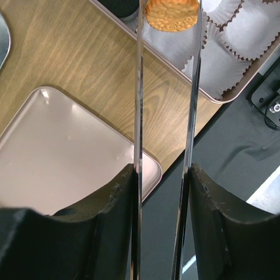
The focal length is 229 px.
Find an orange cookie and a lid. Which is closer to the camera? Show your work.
Orange cookie: pixel (172, 14), depth ≈ 19.5 cm
Lid: pixel (52, 156), depth ≈ 28.8 cm
Comparison: 19.5 < 28.8
Closer: orange cookie
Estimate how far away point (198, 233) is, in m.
0.107
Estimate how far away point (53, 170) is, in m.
0.293
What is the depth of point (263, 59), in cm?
23.9
